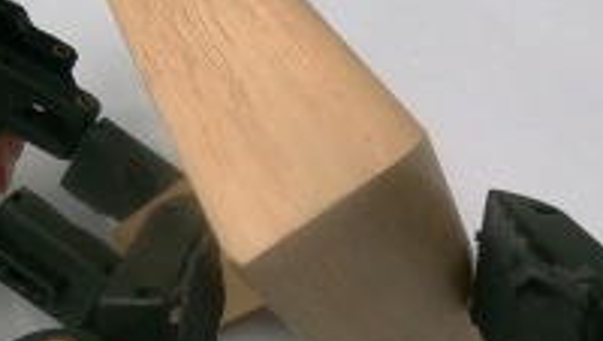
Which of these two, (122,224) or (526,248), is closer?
(526,248)

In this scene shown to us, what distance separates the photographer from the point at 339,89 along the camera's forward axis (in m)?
0.090

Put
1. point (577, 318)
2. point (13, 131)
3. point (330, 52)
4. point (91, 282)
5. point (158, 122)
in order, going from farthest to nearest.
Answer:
point (158, 122) → point (13, 131) → point (91, 282) → point (330, 52) → point (577, 318)

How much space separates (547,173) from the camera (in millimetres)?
234

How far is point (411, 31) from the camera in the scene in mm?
304

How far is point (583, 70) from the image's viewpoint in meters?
0.270

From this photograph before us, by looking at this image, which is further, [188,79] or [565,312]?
[188,79]

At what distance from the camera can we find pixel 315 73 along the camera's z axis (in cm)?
9.3

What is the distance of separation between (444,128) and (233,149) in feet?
0.593

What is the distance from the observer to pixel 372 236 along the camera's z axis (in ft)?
0.281

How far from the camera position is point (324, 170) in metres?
0.083

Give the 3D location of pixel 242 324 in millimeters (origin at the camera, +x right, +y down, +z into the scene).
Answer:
(-19, 49, 204)

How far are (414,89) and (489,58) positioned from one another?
37mm

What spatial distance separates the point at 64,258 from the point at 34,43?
0.260 feet

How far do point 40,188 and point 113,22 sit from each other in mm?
118

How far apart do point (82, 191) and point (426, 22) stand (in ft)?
0.607

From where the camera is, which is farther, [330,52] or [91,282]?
[91,282]

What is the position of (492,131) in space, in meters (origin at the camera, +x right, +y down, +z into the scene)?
(0.072, -0.015, 0.252)

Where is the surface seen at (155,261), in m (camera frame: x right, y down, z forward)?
(-0.018, 0.011, 0.078)

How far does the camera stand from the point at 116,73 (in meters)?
0.309

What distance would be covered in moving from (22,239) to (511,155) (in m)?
0.170

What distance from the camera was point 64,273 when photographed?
0.495 ft

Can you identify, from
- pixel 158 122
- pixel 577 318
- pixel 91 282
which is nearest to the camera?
pixel 577 318
